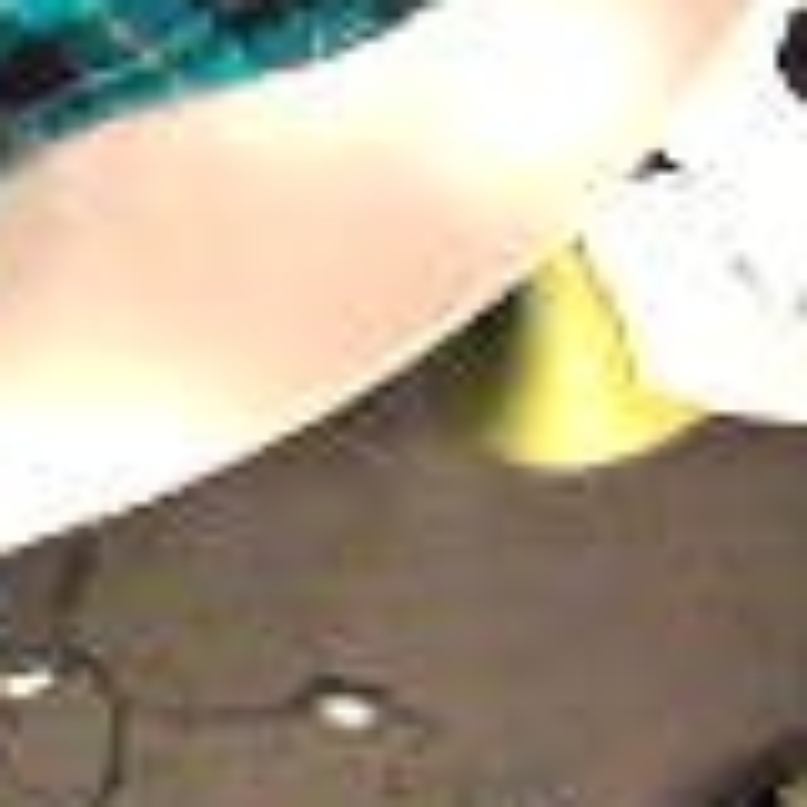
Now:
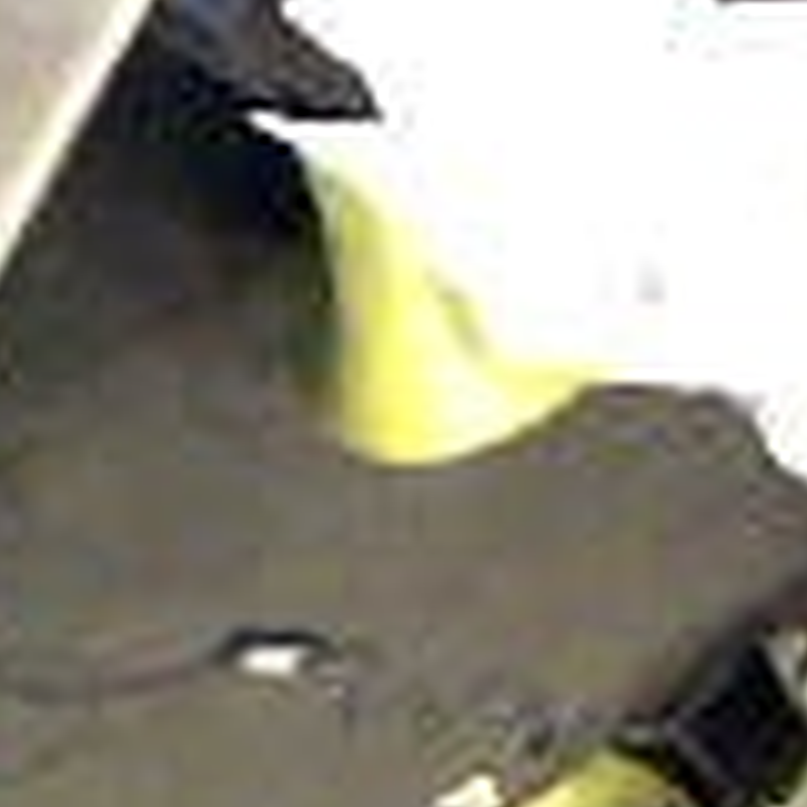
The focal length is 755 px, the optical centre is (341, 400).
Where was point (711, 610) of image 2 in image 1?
[740, 733]
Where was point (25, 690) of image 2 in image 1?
[120, 703]
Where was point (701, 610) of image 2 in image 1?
[731, 731]
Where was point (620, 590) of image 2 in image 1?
[658, 699]
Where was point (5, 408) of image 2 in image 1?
hidden
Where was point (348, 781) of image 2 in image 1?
out of view
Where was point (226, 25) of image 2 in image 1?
hidden
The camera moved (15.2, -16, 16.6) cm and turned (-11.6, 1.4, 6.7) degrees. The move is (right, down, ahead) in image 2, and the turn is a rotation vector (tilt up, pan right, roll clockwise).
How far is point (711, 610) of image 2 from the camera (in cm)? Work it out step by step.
Match in image 1: (740, 733)
Lens distortion: too large to triangulate
Depth by eye ~ 203.4 cm
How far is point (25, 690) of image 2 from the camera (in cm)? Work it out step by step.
Match in image 1: (120, 703)
Lens distortion: too large to triangulate
Depth by eye ~ 111.5 cm
